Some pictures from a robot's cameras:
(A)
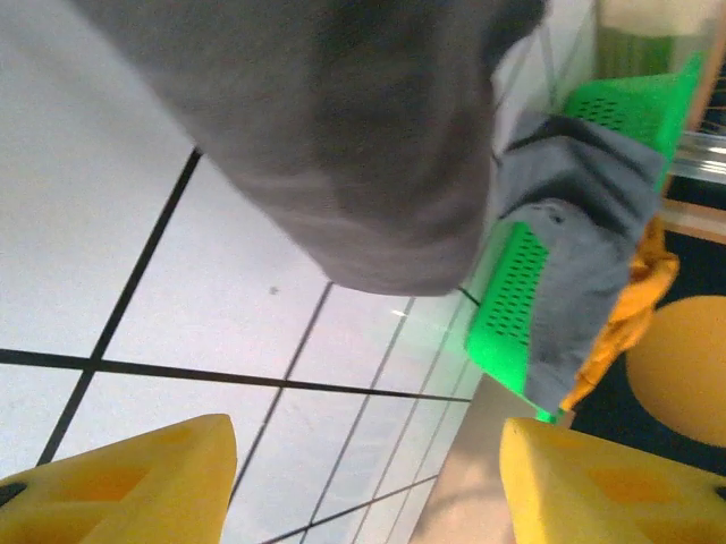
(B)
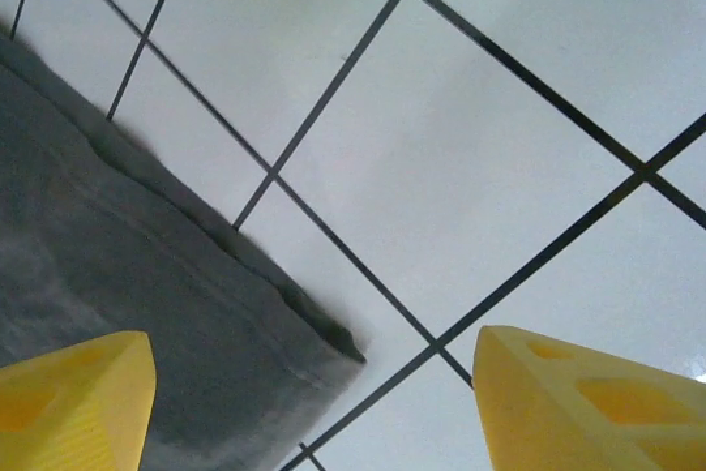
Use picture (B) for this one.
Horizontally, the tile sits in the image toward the right.
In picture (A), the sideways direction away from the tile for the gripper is right.
